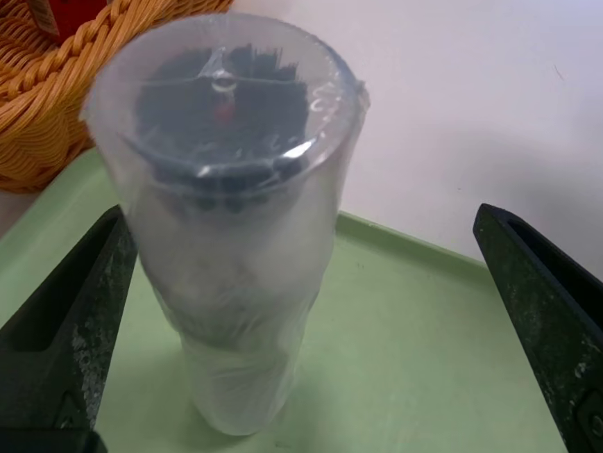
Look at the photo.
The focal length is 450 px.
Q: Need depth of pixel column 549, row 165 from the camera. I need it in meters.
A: 0.280 meters
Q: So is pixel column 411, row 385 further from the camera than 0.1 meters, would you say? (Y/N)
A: Y
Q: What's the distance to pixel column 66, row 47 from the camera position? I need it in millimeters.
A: 172 millimeters
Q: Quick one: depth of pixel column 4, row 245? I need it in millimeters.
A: 204 millimeters
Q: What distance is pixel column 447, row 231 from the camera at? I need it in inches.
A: 9.6 inches
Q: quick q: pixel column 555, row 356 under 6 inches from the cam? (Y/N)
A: Y
